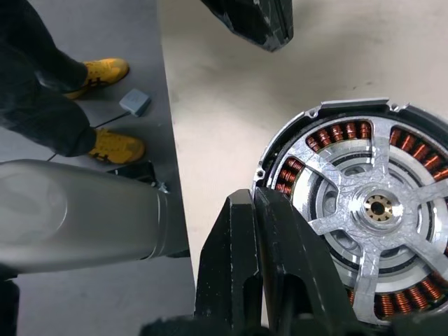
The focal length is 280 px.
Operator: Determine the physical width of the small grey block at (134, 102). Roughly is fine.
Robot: 3 in
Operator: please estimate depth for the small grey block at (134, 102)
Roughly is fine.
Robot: 33 in
